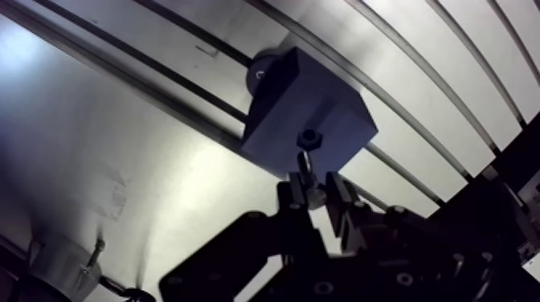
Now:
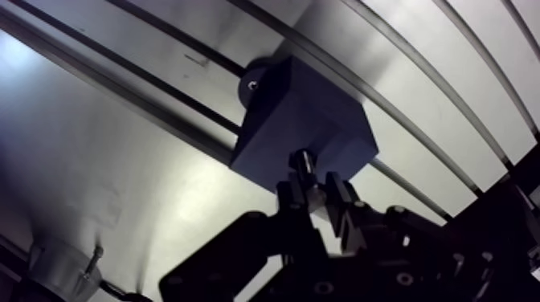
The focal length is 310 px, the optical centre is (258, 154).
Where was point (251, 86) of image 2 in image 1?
[258, 75]
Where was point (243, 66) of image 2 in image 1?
[251, 57]
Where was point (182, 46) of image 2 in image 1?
[193, 38]
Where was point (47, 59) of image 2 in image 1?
[58, 50]
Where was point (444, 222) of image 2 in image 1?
[437, 207]
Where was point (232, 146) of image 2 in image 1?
[240, 134]
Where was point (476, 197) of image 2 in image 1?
[466, 183]
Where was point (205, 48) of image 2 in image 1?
[215, 40]
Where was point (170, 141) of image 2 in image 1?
[179, 129]
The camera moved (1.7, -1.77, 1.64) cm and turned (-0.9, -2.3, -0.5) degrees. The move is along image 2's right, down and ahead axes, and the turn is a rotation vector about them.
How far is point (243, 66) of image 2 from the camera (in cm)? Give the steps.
Same point in image 1: (251, 57)
Lens distortion: small
Without the rotation = (251, 57) rotated by (0.9, 2.3, 0.5) degrees = (264, 52)
Disparity in x = 264 - 243 = 21 px
Pixels from centre = 264 - 258 = 6 px
Depth = (focal length × move right - pixels from centre × move ahead) / disparity = (310 × 1.7 - 6 × 1.64) / 21 = (527 - 9.84) / 21 = 517.16 / 21 = 24.6 cm
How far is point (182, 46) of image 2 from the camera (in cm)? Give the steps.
Same point in image 1: (193, 38)
Lens distortion: too large to triangulate
Estimated depth ≈ 23.7 cm
